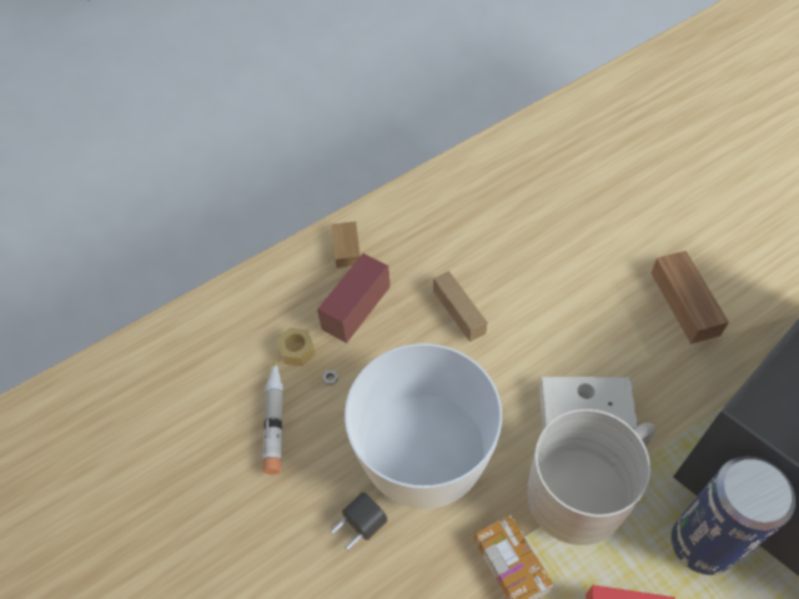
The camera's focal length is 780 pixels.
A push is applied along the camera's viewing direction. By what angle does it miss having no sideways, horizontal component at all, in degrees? Around 33 degrees.
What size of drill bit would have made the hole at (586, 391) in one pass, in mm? Around 16 millimetres.
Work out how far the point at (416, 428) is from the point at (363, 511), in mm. Around 98 millimetres.
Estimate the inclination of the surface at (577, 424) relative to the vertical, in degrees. Around 0 degrees.
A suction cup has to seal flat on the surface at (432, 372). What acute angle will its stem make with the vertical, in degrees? Around 83 degrees.
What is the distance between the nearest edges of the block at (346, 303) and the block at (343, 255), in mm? Around 13 millimetres.
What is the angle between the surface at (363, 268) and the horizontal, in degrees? Around 0 degrees.
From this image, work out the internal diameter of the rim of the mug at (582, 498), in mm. Around 86 millimetres.
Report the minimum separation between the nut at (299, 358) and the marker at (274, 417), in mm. Around 7 millimetres.
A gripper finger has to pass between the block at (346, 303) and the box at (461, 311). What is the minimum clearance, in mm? Around 44 millimetres.
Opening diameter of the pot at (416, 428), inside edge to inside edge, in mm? Around 126 millimetres.
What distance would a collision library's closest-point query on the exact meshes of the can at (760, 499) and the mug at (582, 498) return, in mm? Around 38 millimetres.
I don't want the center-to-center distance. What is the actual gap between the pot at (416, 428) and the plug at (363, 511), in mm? Around 11 millimetres.
